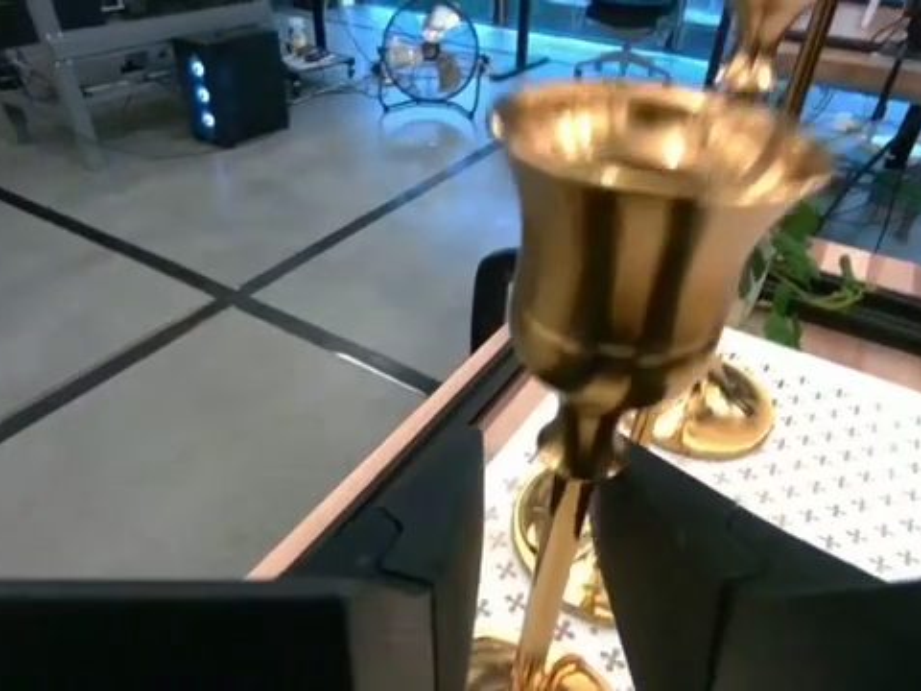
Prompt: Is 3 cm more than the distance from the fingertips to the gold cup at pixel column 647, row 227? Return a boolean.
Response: false

